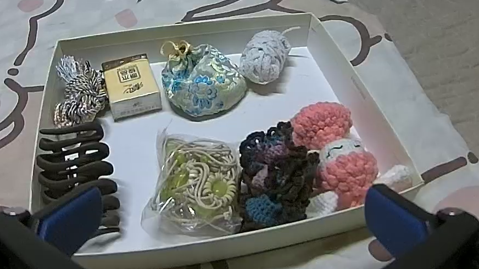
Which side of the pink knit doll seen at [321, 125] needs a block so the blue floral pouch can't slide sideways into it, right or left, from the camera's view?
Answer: left
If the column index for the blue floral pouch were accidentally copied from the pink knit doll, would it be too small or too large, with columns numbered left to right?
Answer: too large
